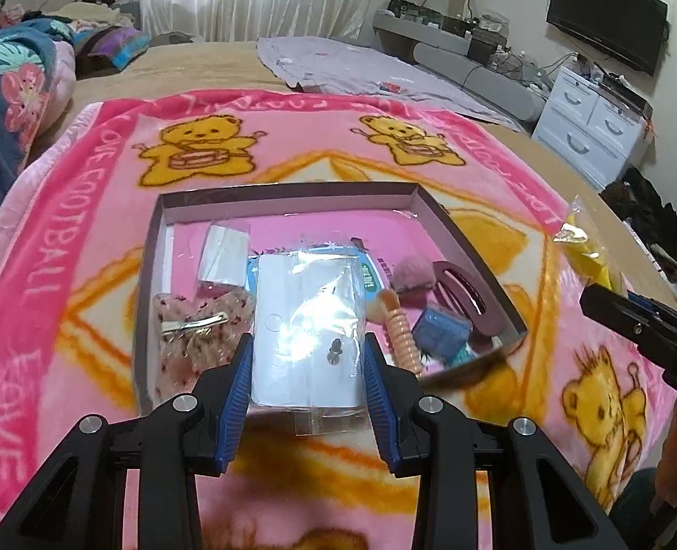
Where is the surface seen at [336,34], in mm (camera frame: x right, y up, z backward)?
(37, 2065, -2216)

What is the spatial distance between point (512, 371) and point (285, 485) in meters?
0.219

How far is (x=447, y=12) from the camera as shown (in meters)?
2.235

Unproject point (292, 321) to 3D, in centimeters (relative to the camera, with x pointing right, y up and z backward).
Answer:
(-1.7, -1.7, -11.8)

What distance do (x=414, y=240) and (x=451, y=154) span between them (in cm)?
31.2

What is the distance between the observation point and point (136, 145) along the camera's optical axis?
1.325 feet

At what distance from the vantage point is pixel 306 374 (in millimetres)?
107

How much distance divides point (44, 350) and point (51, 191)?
0.834ft

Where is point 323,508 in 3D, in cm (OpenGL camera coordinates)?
(-0.5, -14.4, -16.1)

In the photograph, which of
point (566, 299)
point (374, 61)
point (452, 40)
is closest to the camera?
point (566, 299)

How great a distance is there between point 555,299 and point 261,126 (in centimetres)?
51.5

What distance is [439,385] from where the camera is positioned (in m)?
0.240

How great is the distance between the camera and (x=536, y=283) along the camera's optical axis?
0.353m

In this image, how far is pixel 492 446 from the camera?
0.068m

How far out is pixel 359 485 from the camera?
175mm

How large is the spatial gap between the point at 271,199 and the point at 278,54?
98.7 centimetres

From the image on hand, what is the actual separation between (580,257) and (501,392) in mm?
155

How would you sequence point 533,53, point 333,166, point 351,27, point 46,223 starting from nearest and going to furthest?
point 46,223 < point 333,166 < point 533,53 < point 351,27

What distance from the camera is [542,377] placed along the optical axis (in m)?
0.260

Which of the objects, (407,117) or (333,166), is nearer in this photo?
(333,166)

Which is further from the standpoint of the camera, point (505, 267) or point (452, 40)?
point (452, 40)

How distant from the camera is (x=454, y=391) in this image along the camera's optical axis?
9.36 inches

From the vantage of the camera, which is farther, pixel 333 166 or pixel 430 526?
pixel 333 166
